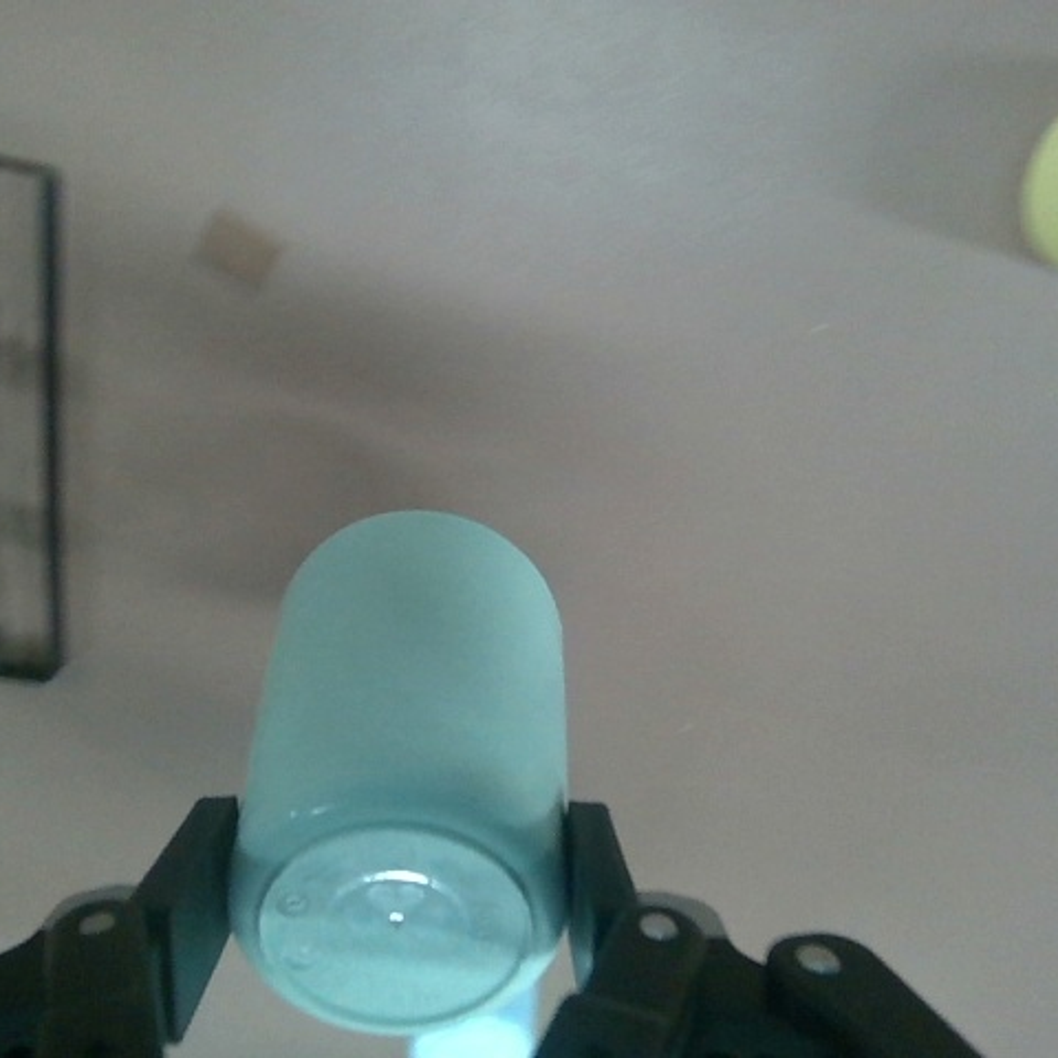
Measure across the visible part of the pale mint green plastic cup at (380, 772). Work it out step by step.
Physical size ≈ 5.5 cm
Edges: (250, 772), (565, 772)
Size in pixels = 565 - 250 = 315 px
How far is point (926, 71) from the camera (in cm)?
31.6
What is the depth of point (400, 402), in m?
0.36
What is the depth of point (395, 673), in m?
0.15
